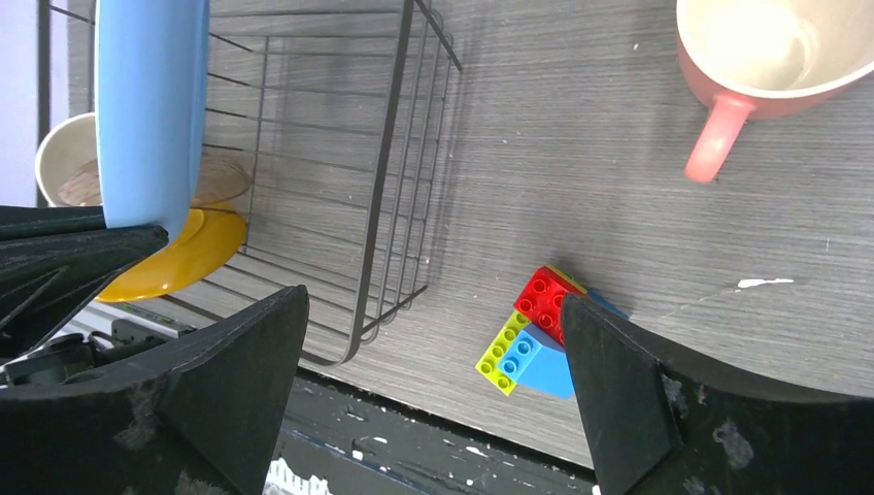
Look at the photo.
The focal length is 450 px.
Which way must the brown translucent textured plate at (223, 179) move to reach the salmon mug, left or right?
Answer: right
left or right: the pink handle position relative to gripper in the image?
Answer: right
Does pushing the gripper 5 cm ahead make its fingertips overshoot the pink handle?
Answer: no
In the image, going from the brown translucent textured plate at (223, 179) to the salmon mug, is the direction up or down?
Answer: up
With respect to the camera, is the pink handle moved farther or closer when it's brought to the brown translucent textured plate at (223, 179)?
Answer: farther
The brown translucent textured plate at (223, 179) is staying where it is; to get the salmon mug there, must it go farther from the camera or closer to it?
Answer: farther
